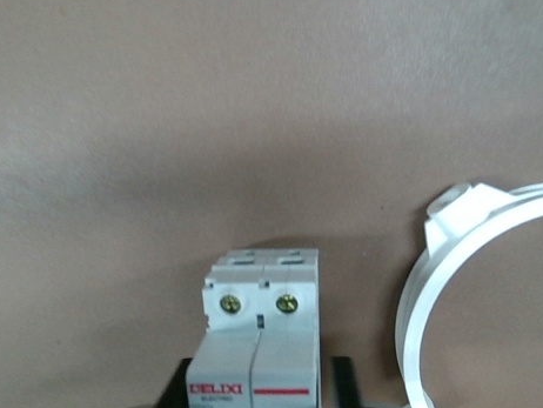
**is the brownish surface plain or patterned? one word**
plain

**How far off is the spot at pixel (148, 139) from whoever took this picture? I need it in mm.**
171

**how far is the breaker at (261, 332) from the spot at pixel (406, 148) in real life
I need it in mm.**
82

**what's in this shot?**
A white DELIXI electrical module sits near dark gripper fingers on a plain brownish surface, with part of a white plastic ring at the right.

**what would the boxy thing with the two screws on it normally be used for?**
protecting electrical circuits

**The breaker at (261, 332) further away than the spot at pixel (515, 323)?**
no

